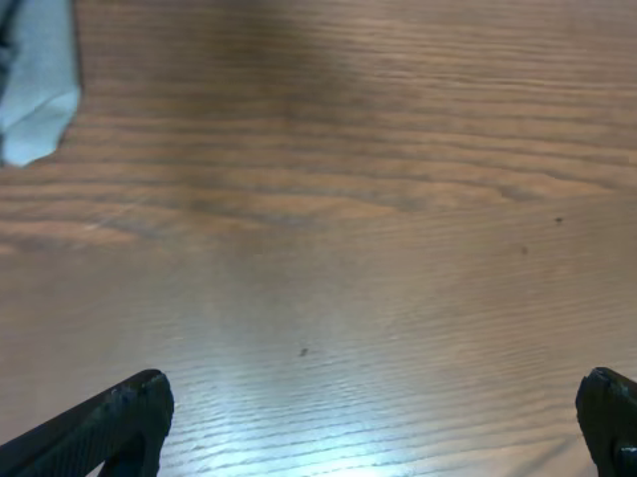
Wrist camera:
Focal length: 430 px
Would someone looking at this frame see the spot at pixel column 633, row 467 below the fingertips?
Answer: yes
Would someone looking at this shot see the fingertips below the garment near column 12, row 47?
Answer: yes
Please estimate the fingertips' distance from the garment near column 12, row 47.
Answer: 26.4 centimetres
